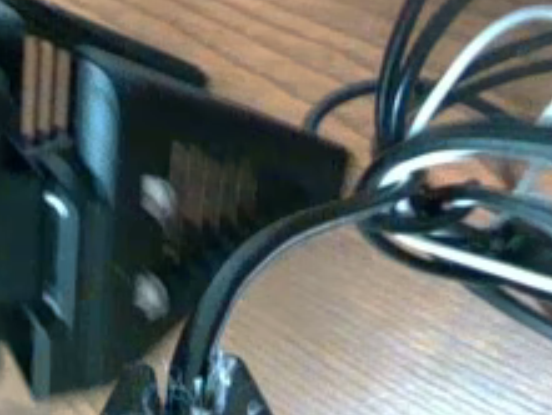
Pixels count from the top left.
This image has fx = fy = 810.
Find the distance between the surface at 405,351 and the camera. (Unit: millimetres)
332 millimetres
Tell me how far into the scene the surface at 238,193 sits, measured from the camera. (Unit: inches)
7 inches
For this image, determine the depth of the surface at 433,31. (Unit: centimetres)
34 centimetres
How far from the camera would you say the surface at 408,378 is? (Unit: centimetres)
33 centimetres
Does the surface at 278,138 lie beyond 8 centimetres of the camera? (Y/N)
Y
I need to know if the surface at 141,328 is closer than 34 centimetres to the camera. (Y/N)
Y
